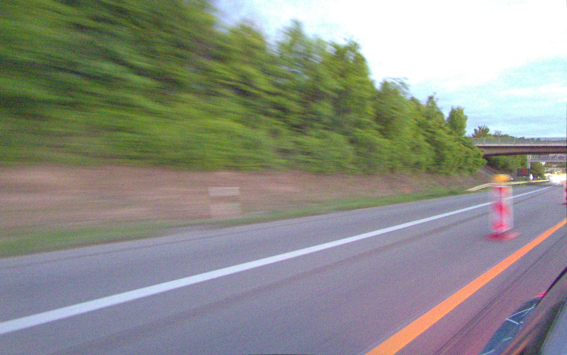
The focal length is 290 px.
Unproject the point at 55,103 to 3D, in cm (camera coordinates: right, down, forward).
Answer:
(-909, -275, 1191)

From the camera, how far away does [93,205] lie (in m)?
9.34

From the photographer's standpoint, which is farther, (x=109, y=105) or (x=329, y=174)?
(x=329, y=174)

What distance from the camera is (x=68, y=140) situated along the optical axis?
1084cm

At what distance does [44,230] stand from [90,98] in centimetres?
569

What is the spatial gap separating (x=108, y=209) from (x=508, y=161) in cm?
9185

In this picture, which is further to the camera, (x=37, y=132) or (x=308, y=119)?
(x=308, y=119)

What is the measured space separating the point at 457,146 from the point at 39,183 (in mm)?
42163

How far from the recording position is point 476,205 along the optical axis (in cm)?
1476

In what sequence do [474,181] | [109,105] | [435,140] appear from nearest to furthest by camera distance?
[109,105]
[435,140]
[474,181]

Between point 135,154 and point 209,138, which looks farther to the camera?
point 209,138

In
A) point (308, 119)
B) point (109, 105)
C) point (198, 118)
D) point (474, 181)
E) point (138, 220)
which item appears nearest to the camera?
point (138, 220)

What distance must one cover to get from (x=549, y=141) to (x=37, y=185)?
234 feet

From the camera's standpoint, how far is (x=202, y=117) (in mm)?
14492

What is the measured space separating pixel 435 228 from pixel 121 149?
1133 centimetres

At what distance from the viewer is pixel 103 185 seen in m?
10.4

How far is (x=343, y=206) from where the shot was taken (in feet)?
42.5

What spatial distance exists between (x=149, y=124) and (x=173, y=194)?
3411mm

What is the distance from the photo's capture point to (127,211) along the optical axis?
31.5ft

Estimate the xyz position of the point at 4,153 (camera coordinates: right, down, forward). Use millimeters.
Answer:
(-8720, -636, 9288)

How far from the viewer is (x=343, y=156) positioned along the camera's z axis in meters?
21.1

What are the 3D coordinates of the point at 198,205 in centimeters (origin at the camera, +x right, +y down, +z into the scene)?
(-316, 118, 1132)

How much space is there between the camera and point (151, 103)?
13.1 m
